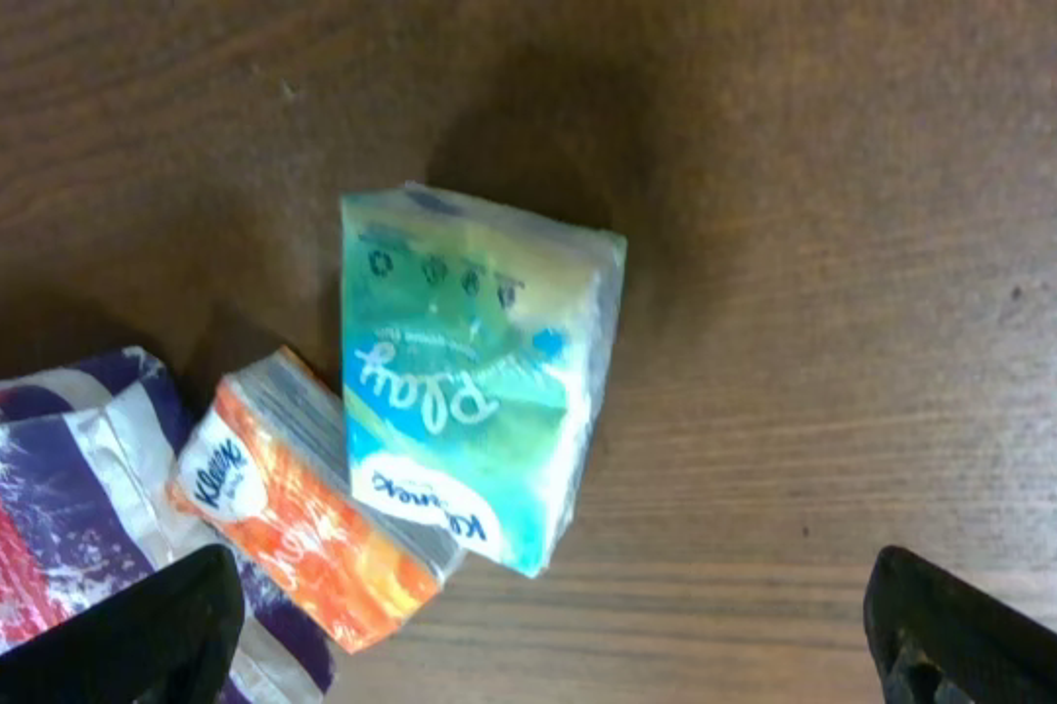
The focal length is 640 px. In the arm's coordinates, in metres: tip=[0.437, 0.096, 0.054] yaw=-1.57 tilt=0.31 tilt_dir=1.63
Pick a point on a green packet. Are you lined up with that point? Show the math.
Green packet: pixel (482, 282)
Going straight down, the gripper lands at: (625, 395)
Error right in the picture ≈ -0.021 m
Error up in the picture ≈ 0.035 m
Picture right, in the arm's axes = (cos(yaw), sin(yaw)) = (cos(-1.57), sin(-1.57)) = (0.001, -1.000)
Picture up, in the arm's axes = (-sin(yaw), cos(yaw)) = (1.000, 0.001)
Move = error right * picture right + error up * picture up = -0.021 * (0.001, -1.000) + 0.035 * (1.000, 0.001) = (0.035, 0.021) m
New position = tip + move = (0.437, 0.096) + (0.035, 0.021) = (0.472, 0.117) m
Length of the move = sqrt(0.035^2 + 0.021^2) = 0.041 m
Lined up (within 0.02 m)? 0.041 >= 0.02, so no
